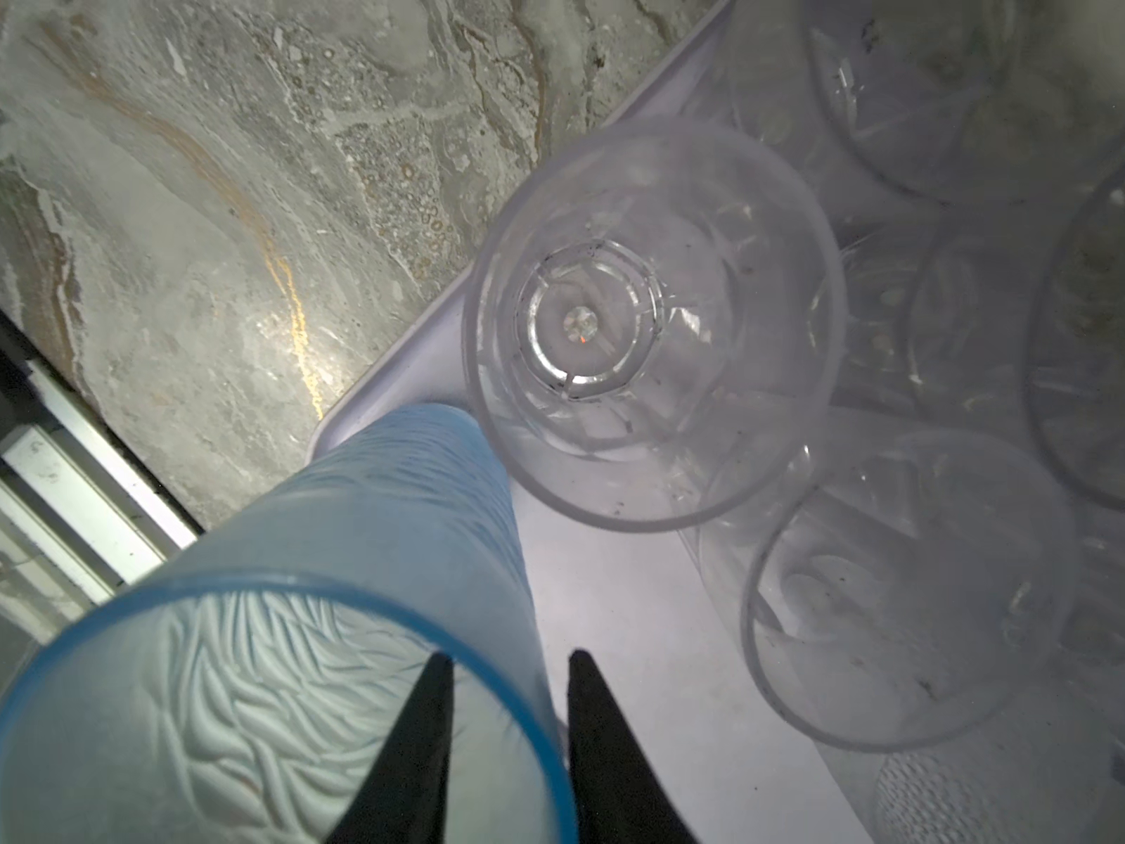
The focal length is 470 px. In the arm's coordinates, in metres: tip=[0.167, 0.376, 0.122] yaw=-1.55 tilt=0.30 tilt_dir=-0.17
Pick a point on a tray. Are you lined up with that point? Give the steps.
Tray: pixel (621, 599)
Going straight down, the gripper lands at: (503, 493)
Error right in the picture ≈ 0.054 m
Error up in the picture ≈ -0.047 m
Picture right, in the arm's axes = (cos(yaw), sin(yaw)) = (cos(-1.55), sin(-1.55)) = (0.021, -1.000)
Picture up, in the arm's axes = (-sin(yaw), cos(yaw)) = (1.000, 0.021)
Move = error right * picture right + error up * picture up = 0.054 * (0.021, -1.000) + (-0.047) * (1.000, 0.021) = (-0.046, -0.055) m
New position = tip + move = (0.167, 0.376) + (-0.046, -0.055) = (0.121, 0.321) m
Distance to move = sqrt((-0.046)^2 + (-0.055)^2) = 0.072 m
Lined up (within 0.02 m)? 0.072 >= 0.02, so no
